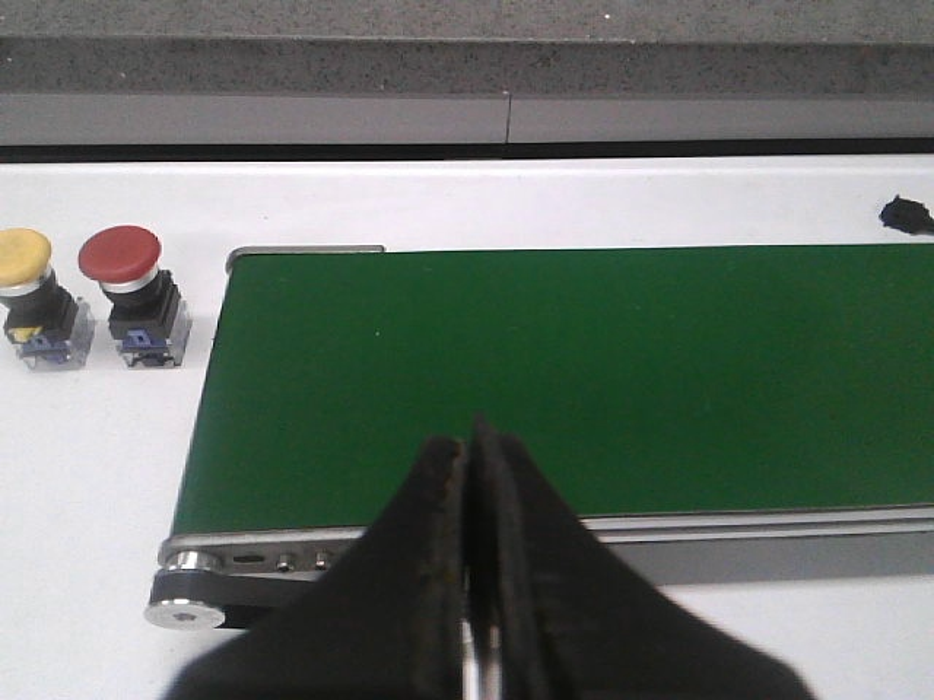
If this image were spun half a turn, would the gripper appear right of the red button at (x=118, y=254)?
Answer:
no
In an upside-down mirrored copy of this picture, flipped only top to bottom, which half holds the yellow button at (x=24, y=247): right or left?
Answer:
left
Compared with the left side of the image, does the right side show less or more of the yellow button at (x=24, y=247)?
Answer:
less
